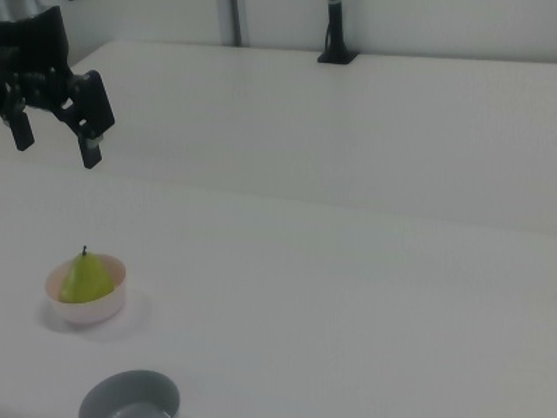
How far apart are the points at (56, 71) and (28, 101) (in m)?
0.061
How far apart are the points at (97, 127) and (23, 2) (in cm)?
13.7
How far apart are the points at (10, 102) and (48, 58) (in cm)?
8.7
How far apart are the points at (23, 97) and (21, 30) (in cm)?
9.7
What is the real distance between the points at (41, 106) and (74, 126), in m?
0.043
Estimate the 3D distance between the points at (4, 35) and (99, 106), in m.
0.110
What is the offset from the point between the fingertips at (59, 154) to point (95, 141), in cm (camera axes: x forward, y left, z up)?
-4.1, -4.4, 0.9
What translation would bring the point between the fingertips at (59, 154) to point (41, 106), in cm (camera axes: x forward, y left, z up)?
-4.9, 0.9, 4.3
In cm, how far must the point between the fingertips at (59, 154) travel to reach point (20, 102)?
6.7
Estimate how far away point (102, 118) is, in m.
0.836
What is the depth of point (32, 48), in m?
0.784
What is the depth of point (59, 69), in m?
0.810
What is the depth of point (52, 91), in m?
0.825
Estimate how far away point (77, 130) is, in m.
0.839
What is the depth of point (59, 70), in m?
0.811
